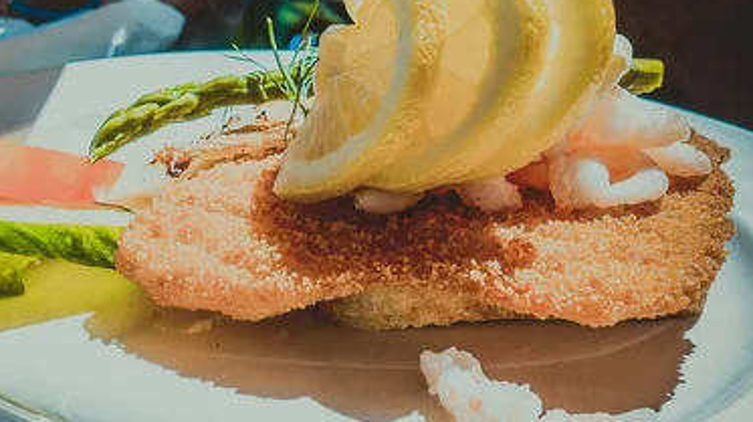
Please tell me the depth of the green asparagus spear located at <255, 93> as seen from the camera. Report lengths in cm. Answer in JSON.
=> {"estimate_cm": 48}
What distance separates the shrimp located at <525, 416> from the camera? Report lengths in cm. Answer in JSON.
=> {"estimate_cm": 29}
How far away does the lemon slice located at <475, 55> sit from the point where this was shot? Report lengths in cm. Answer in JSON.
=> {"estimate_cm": 33}
